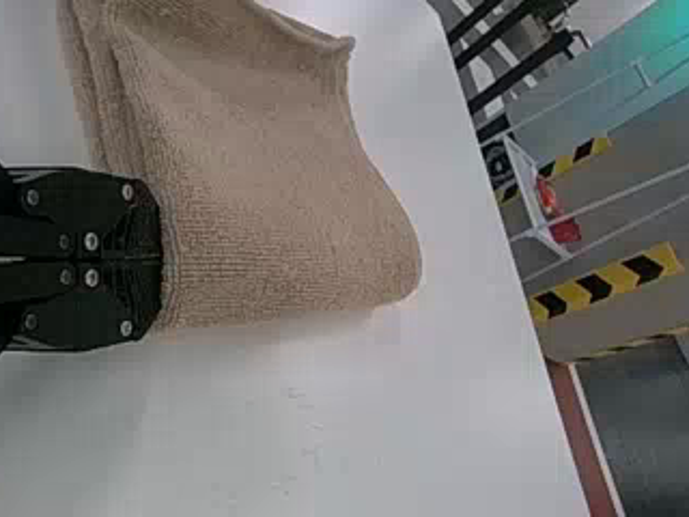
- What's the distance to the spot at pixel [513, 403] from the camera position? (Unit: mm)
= 384
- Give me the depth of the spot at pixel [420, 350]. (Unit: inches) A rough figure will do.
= 13
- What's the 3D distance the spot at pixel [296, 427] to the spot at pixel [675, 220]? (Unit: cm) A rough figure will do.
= 203
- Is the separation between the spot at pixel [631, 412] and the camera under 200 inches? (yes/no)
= Yes
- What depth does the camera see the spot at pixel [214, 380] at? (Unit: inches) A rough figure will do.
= 8
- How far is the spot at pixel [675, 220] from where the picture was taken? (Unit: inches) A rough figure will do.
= 71
